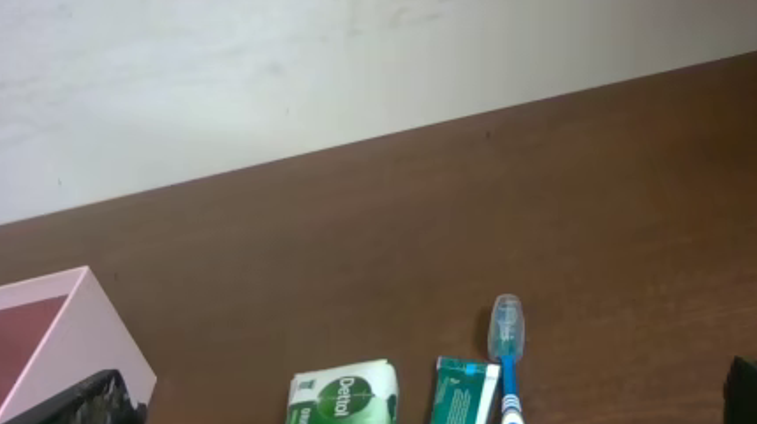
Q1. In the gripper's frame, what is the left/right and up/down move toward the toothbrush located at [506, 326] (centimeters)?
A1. 5.4cm right; 12.5cm down

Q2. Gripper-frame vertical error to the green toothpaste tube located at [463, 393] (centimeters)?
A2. 14.2cm down

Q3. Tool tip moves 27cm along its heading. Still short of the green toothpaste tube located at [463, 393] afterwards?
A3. Nope

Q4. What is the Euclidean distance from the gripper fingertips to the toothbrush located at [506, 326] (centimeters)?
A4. Approx. 22.6cm

